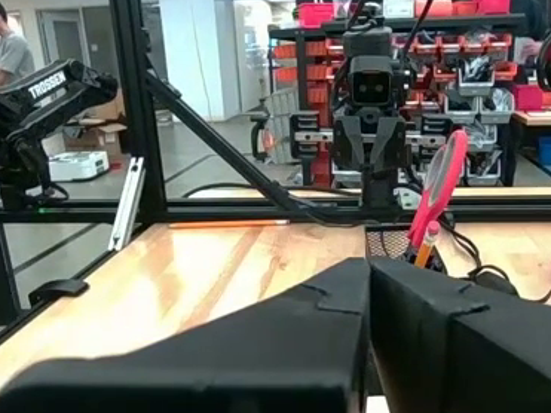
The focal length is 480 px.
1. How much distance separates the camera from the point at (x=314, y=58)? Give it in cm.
approximately 245.6 centimeters
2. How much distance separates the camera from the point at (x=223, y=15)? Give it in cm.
approximately 445.8 centimeters
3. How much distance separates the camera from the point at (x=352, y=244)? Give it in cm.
approximately 63.4 centimeters
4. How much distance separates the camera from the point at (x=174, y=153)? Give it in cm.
approximately 370.0 centimeters
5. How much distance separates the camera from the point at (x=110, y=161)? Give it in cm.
approximately 413.4 centimeters
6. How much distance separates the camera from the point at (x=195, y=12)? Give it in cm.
approximately 445.1 centimeters
